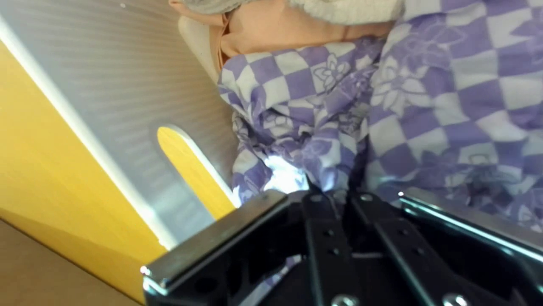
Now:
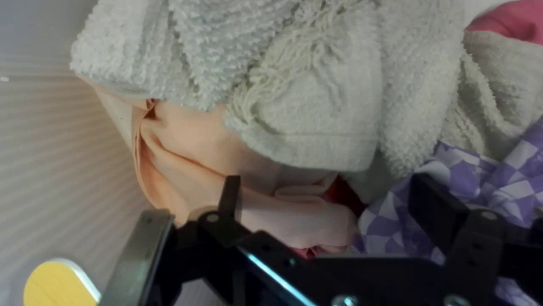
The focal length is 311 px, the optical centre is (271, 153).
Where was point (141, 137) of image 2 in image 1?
[221, 51]
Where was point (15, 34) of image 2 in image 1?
out of view
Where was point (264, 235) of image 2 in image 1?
on the gripper
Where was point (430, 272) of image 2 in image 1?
on the gripper
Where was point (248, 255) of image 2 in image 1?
on the gripper
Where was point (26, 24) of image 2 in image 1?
out of view
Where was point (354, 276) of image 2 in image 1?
on the gripper
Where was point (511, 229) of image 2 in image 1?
on the gripper
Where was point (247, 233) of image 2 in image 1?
on the gripper
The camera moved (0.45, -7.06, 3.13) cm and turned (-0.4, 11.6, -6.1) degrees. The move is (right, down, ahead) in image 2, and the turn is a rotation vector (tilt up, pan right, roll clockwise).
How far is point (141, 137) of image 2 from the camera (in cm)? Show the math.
In image 1: (221, 51)
Lens distortion: small
Without the rotation = (221, 51) rotated by (0.4, -11.6, 6.1) degrees = (165, 35)
Shift in y = 35 − 137 = -102 px
Pixels from centre = 35 − 153 = -118 px
Depth = (focal length × move down − pixels from centre × move ahead) ÷ shift = (311 × (-7.06) − (-118) × 3.13) ÷ (-102) = (-2195.66 − (-369.34)) ÷ (-102) = -1826.32 ÷ (-102) = 17.9 cm
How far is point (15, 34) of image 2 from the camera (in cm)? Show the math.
In image 1: out of view, so can't triangulate
Depth ≈ 14.3 cm
